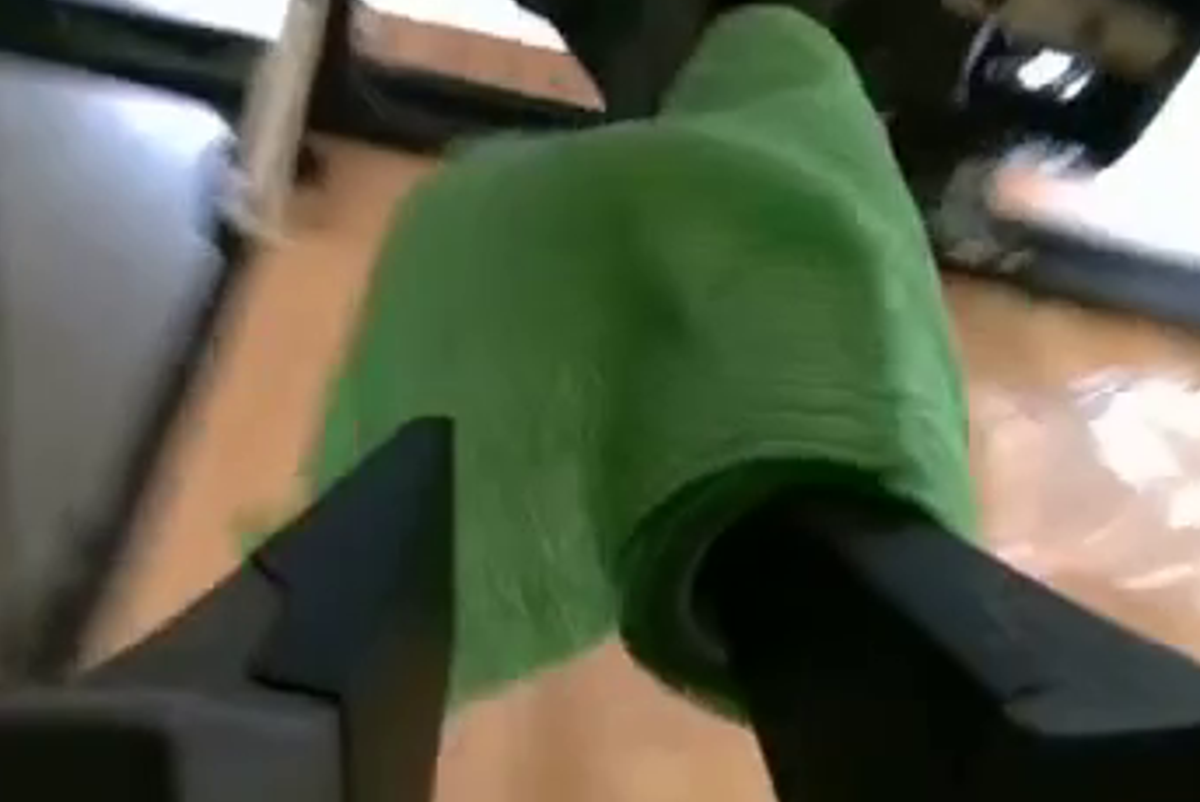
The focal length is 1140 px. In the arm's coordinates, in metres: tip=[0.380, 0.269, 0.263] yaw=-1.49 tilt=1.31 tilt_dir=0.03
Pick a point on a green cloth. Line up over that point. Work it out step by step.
Green cloth: at (655, 306)
Spot straight below the gripper: (593, 466)
Gap right in the image ≈ 0.000 m
Gap up in the image ≈ -0.002 m
Image right, in the arm's axes = (cos(yaw), sin(yaw)) = (cos(-1.49), sin(-1.49)) = (0.081, -0.997)
Image up, in the arm's axes = (-sin(yaw), cos(yaw)) = (0.997, 0.081)
Move = gap right · image right + gap up · image up = 0.000 · (0.081, -0.997) + (-0.002) · (0.997, 0.081) = (-0.002, 0.000) m
Target = tip + move = (0.380, 0.269) + (-0.002, 0.000) = (0.378, 0.269) m
Length of the move = √((-0.002)² + 0.000²) = 0.002 m
Lined up before moving (within 0.02 m)? 0.002 < 0.02, so yes
